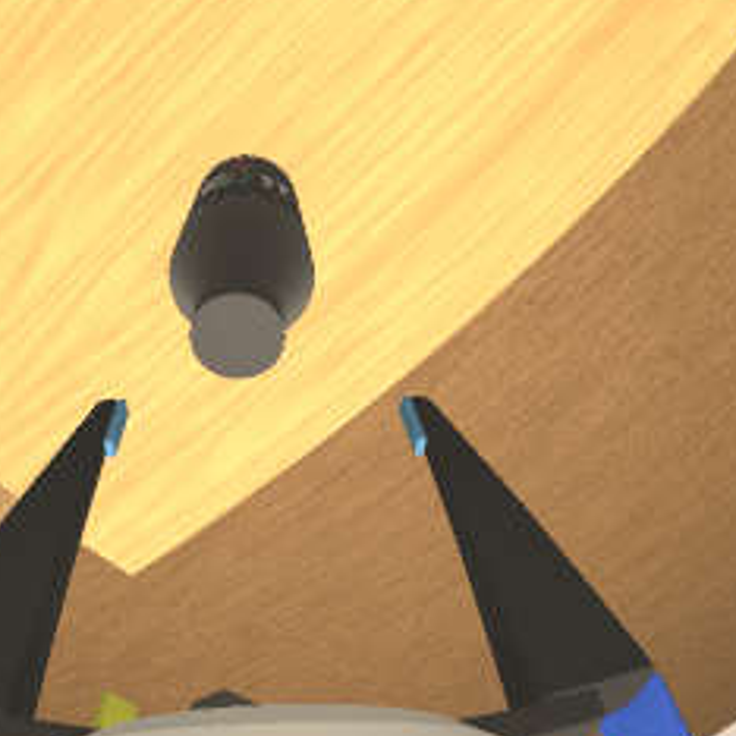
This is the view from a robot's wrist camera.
Q1. Depth reading at the spot at pixel (133, 234) (cm)? Return JSON.
A1. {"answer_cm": 32.0}

Q2. Between the bottle seen at (243, 253) and the spot at pixel (385, 73), which is at greater depth? Return JSON.
A2. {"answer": "spot at pixel (385, 73)"}

Q3. How far away from the viewer does the spot at pixel (363, 23) sit (cm)? Return JSON.
A3. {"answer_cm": 28.4}

Q4. In this picture, how far from the camera is the spot at pixel (640, 621) (cm)? Return JSON.
A4. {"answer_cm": 189.8}

Q5. How far is the spot at pixel (4, 89) from where the picture was taken (cm)? Return JSON.
A5. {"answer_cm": 26.3}

Q6. How far from the camera would you say the spot at pixel (501, 114) is (cm)? Return JSON.
A6. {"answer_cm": 32.3}

Q7. How far does the spot at pixel (665, 105) lie from the point of view of this shot (cm)? Return JSON.
A7. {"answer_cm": 33.7}

